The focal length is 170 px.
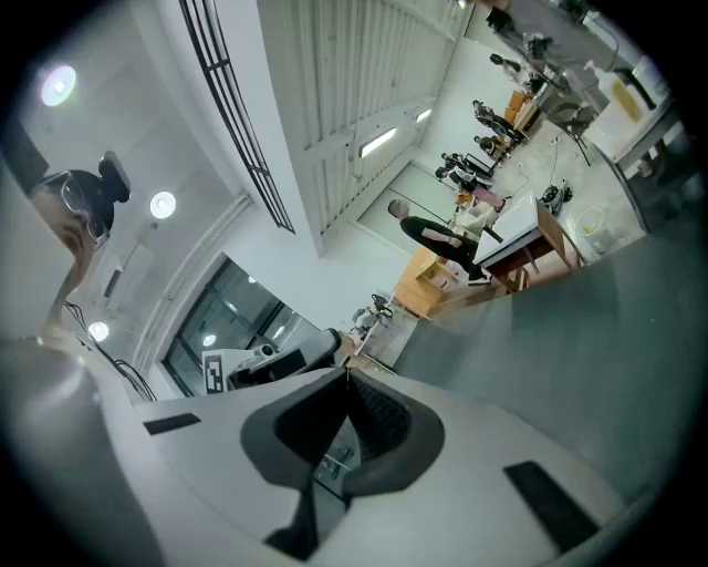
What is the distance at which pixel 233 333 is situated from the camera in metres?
3.448

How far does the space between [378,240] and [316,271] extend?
5.059 feet

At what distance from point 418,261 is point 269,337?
361.8 cm

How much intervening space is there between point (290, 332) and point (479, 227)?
178.39 inches

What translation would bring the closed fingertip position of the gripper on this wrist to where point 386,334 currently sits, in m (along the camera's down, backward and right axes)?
(0.794, -2.788, 0.665)

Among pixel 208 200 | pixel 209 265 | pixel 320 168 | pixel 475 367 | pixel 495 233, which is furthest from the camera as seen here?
pixel 209 265

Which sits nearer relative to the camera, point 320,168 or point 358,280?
point 320,168

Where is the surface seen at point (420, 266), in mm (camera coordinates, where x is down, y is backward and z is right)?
(-435, -3225, 1443)

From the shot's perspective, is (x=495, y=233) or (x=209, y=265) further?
(x=209, y=265)

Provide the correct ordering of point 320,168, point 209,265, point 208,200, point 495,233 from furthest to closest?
point 209,265 > point 208,200 > point 320,168 > point 495,233

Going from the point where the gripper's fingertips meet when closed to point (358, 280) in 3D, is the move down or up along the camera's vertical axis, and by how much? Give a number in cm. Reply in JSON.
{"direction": "up", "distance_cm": 19.6}

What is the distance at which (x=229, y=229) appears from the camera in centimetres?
351.8

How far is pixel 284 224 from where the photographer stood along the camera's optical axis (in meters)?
3.375

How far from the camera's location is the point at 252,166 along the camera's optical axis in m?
2.017

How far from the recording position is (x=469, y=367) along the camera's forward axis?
1111mm

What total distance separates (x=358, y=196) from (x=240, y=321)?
4.197 meters

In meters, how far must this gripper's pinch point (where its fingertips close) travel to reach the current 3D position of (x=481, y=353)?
1.506

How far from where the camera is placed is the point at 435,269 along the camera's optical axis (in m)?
2.939

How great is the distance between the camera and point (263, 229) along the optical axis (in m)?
3.565

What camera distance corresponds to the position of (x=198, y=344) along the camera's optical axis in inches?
131.45

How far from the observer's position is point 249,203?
11.713ft

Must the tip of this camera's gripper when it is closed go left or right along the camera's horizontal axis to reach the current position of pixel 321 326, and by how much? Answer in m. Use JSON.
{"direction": "left", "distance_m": 0.552}

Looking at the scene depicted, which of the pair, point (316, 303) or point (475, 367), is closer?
point (475, 367)

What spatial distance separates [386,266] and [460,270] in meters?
1.481

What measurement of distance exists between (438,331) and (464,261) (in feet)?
3.219

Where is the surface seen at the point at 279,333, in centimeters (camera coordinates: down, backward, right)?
(101.7, -345.6, -155.3)

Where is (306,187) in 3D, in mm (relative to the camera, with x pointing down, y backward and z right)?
(-1222, -1831, -524)
